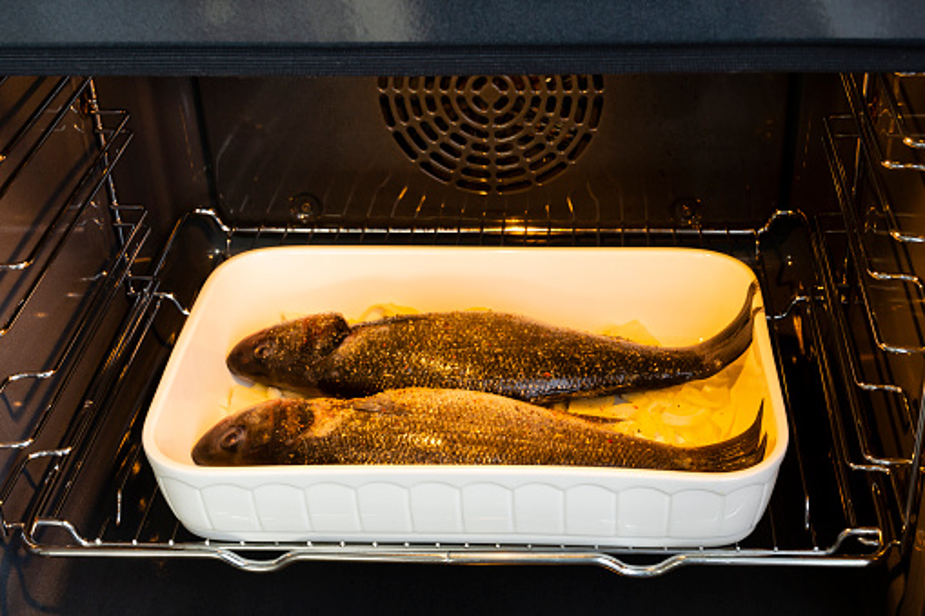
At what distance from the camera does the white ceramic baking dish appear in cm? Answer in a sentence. The white ceramic baking dish lies at roughly 108.2 centimeters from the camera.
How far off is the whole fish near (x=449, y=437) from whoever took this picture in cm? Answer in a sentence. From where the picture was taken, the whole fish near (x=449, y=437) is about 113.3 centimeters away.
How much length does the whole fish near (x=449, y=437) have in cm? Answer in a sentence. The true length of the whole fish near (x=449, y=437), not its pixel size, is 33.8 centimeters.
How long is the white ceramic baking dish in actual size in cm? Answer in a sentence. Tip to tip, the white ceramic baking dish measures about 38.5 centimeters.
